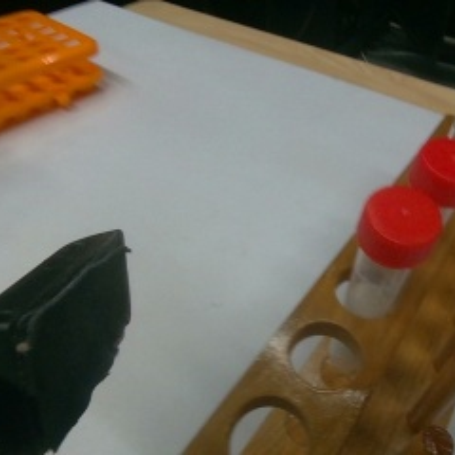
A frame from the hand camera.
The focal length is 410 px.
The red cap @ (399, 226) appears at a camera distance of 104 mm.
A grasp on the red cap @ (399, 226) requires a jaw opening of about 19 mm.
